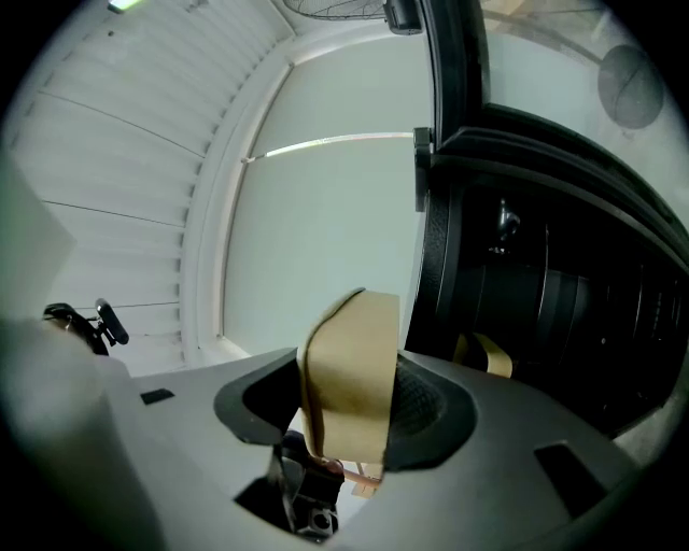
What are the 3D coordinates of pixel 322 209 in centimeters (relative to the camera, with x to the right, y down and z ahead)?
(-14.7, -37.7, 95.3)

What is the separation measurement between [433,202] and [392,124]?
112.5 centimetres

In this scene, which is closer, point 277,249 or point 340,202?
point 340,202

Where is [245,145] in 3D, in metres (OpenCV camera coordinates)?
(-0.950, -1.186, 1.168)

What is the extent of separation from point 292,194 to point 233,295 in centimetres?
97.9

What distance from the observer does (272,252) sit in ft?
3.532

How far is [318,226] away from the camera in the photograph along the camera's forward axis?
960 mm

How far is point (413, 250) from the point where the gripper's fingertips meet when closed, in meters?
0.779

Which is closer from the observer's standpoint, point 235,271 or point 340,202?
point 340,202

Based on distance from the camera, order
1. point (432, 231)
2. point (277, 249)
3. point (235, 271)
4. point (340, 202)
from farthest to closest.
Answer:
1. point (235, 271)
2. point (277, 249)
3. point (340, 202)
4. point (432, 231)

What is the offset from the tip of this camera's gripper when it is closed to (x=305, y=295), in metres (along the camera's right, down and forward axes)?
(-0.246, 0.097, 0.871)

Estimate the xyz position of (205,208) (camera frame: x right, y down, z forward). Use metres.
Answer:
(-1.240, -0.552, 1.111)

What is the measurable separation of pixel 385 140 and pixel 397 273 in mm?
815

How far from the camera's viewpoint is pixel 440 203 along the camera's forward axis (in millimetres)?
132

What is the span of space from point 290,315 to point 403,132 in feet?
4.479

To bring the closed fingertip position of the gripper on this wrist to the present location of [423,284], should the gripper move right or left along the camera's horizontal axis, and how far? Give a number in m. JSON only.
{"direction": "right", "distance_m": 0.079}

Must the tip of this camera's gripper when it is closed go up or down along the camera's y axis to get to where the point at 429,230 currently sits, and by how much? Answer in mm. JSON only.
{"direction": "up", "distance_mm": 89}

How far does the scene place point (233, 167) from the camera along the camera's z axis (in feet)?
3.806

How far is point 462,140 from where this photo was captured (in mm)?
79

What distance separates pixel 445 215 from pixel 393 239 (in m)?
0.713

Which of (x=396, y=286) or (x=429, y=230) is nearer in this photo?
(x=429, y=230)

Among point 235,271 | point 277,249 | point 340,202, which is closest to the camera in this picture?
point 340,202

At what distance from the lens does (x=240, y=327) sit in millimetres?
1202

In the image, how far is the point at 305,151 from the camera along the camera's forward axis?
1.013 meters

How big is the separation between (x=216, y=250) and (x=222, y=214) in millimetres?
319

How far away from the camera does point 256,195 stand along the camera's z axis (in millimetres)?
1162

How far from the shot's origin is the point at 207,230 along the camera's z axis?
45.14 inches
